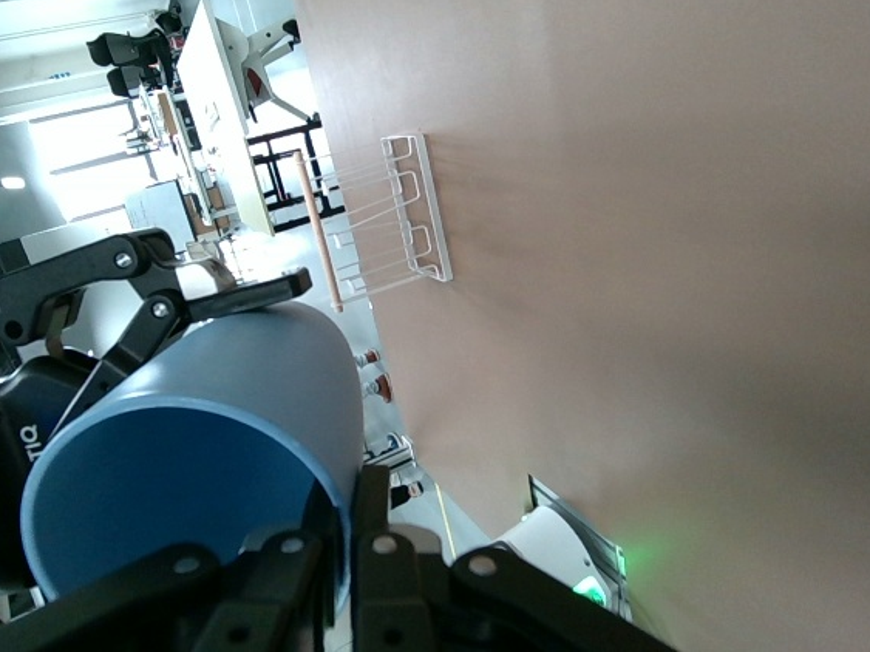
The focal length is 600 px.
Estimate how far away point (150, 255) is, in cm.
23.5
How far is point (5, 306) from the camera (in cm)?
23.8
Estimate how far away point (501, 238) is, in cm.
77.0
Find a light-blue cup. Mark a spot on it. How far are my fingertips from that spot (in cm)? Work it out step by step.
Where the fingertips would meet: at (357, 501), depth ≈ 16.4 cm
Light-blue cup: at (209, 450), depth ≈ 19.5 cm
Ahead = object depth - fingertip depth = 19.5 - 16.4 = 3.1 cm
Right of the fingertips ≈ -5.0 cm
Down from the fingertips ≈ -0.5 cm
Straight-line distance = √(ahead² + right² + down²) = √(3.1² + (-5.0)² + (-0.5)²) = 5.9 cm
